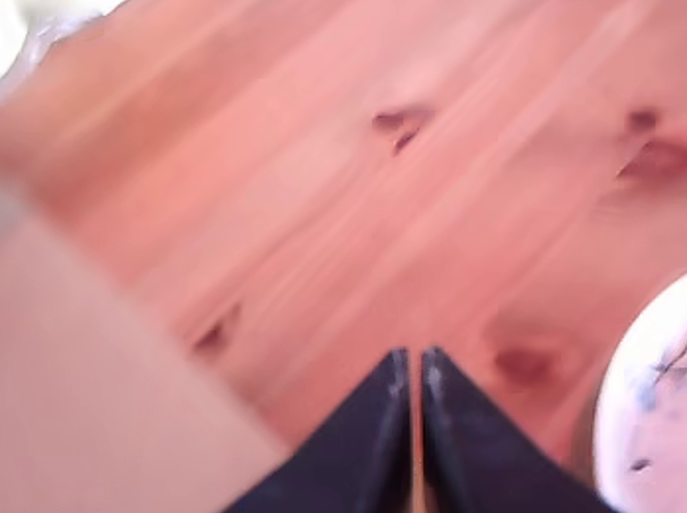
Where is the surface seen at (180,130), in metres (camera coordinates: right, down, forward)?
(-0.087, -0.067, 0.476)

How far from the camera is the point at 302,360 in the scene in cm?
39.9

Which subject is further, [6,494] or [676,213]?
[676,213]

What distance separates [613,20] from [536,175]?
11.4 cm

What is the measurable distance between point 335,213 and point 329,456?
0.34 metres

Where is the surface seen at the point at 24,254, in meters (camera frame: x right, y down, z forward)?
(-0.092, -0.001, 0.262)

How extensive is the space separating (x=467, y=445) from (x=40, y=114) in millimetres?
445

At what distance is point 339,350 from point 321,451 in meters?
0.30

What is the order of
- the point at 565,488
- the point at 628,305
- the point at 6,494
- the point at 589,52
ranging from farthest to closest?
1. the point at 589,52
2. the point at 628,305
3. the point at 6,494
4. the point at 565,488

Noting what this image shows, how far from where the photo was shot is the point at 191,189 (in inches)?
17.92

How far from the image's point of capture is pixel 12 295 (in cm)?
25.9

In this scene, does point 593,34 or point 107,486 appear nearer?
point 107,486

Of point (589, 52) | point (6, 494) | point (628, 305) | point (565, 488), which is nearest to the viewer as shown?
point (565, 488)

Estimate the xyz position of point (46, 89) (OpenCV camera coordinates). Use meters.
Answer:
(-0.167, -0.094, 0.505)

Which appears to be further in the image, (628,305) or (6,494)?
(628,305)

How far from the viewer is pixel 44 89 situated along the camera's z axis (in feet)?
1.66

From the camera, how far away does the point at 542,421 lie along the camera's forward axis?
37.1 centimetres

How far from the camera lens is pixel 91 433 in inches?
10.05

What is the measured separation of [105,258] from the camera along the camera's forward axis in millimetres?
440

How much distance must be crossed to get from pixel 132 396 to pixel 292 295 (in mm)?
161

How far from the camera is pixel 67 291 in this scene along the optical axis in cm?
26.3

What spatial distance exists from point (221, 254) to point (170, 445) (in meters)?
0.18

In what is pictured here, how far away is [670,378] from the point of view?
0.36 meters
